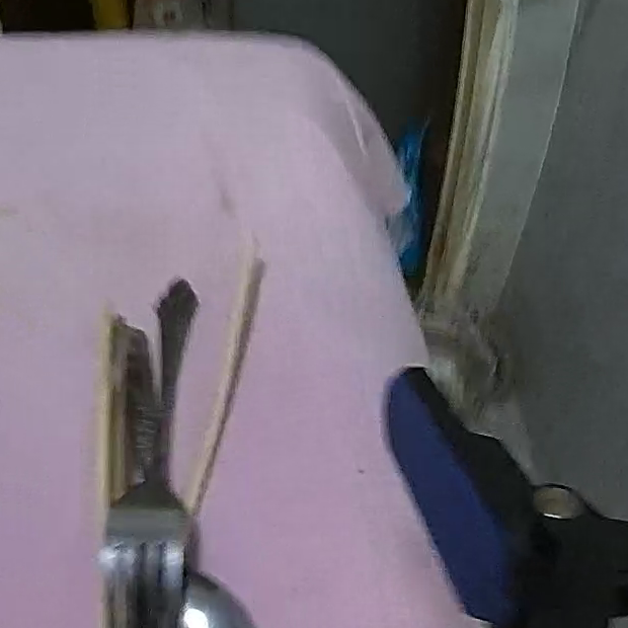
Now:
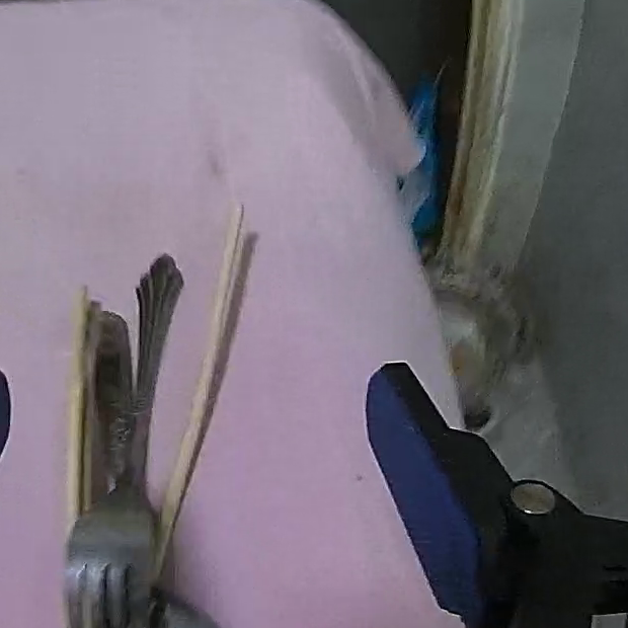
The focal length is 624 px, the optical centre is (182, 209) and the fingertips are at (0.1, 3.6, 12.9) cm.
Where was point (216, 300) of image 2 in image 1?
[232, 321]
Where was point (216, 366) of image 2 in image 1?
[231, 380]
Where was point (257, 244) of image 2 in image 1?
[266, 271]
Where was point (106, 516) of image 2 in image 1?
[138, 503]
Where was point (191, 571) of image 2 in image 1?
[211, 558]
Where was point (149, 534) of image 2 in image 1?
[177, 520]
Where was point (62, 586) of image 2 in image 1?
[96, 567]
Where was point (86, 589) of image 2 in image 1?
[120, 568]
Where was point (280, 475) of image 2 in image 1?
[291, 476]
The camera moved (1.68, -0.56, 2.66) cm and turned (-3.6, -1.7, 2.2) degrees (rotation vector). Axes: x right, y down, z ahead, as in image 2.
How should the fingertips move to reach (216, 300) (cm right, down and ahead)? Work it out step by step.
Same point in image 1: (232, 321)
Lens distortion: small
Without the rotation = (232, 321) rotated by (3.6, 1.7, -2.2) degrees = (254, 279)
Disparity in x = 254 - 216 = 38 px
Pixels from centre = 254 - 182 = 72 px
Depth = (focal length × move right - pixels from centre × move ahead) / disparity = (624 × 1.68 - 72 × 2.66) / 38 = (1048.32 - 191.52) / 38 = 856.8 / 38 = 22.5 cm
Right of the camera = (x - centre x) × depth / focal length = (216 - 182) × 22.5 / 624 = 1.2 cm
Down from the camera = (y - centre y) × depth / focal length = (300 - 209) × 22.5 / 624 = 3.3 cm
From the fingertips = (right, down, depth) - fingertips = (1.2, 3.3, 22.5) - (0.1, 3.6, 12.9) = (1.1, -0.3, 9.6) cm
Between the fingers? no
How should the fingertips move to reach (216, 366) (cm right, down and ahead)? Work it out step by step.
Same point in image 1: (231, 380)
Lens distortion: small
Without the rotation = (231, 380) rotated by (3.6, 1.7, -2.2) degrees = (255, 337)
Disparity in x = 255 - 216 = 39 px
Pixels from centre = 255 - 182 = 73 px
Depth = (focal length × move right - pixels from centre × move ahead) / disparity = (624 × 1.68 - 73 × 2.66) / 39 = (1048.32 - 194.18) / 39 = 854.14 / 39 = 21.9 cm
Right of the camera = (x - centre x) × depth / focal length = (216 - 182) × 21.9 / 624 = 1.2 cm
Down from the camera = (y - centre y) × depth / focal length = (366 - 209) × 21.9 / 624 = 5.5 cm
From the fingertips = (right, down, depth) - fingertips = (1.2, 5.5, 21.9) - (0.1, 3.6, 12.9) = (1.1, 1.9, 9.0) cm
Between the fingers? no
